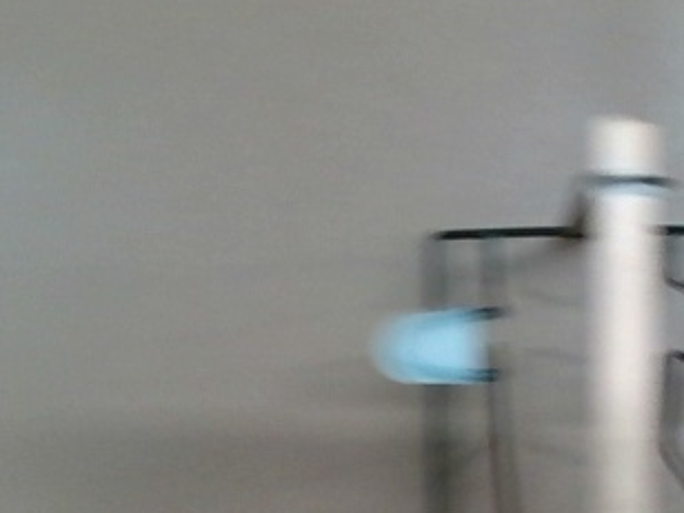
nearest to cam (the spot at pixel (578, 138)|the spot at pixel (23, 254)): The spot at pixel (578, 138).
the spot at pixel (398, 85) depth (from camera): 39.1 cm.
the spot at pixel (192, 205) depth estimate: 41.0 cm.
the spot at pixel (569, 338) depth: 36.8 cm.
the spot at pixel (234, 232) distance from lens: 40.5 cm.
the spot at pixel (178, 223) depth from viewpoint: 41.2 cm.
